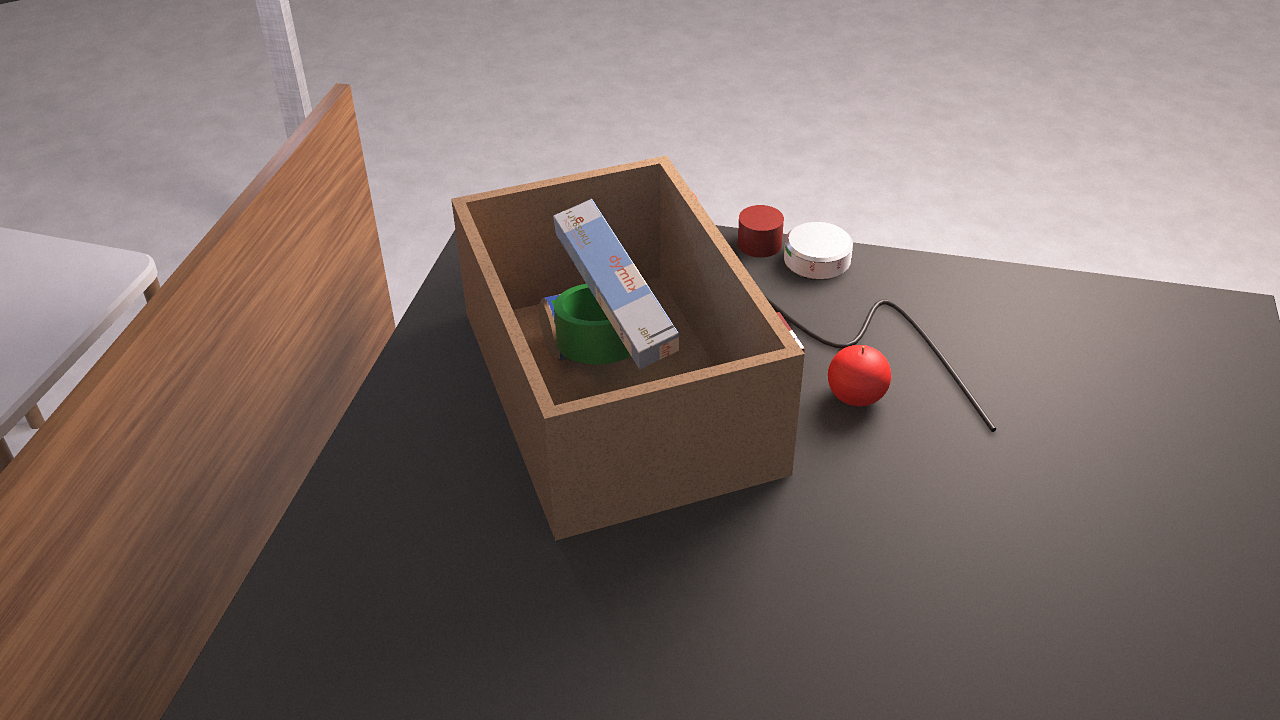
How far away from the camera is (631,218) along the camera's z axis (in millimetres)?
1466

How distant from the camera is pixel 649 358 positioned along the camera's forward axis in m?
1.24

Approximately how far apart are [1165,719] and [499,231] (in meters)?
0.85

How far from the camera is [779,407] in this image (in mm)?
1210

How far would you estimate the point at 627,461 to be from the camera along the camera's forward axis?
3.885 ft

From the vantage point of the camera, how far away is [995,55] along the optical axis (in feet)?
11.16

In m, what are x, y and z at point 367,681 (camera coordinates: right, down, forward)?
(-0.246, 0.290, 1.101)

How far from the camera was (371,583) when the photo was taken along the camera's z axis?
1.18 meters

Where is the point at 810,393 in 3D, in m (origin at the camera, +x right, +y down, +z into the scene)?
(0.193, 0.038, 1.379)

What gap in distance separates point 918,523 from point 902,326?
0.31 metres

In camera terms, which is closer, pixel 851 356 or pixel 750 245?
pixel 851 356

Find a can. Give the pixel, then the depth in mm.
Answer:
(818, 250), 1524 mm

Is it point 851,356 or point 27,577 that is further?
point 851,356

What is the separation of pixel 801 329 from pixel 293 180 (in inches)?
25.75

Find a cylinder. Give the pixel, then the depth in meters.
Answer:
[760,231], 1.546 meters

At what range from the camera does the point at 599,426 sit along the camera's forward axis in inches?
44.89

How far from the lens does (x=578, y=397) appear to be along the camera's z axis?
1.38 metres

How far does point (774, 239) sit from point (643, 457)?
47.8cm

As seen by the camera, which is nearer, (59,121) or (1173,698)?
(1173,698)
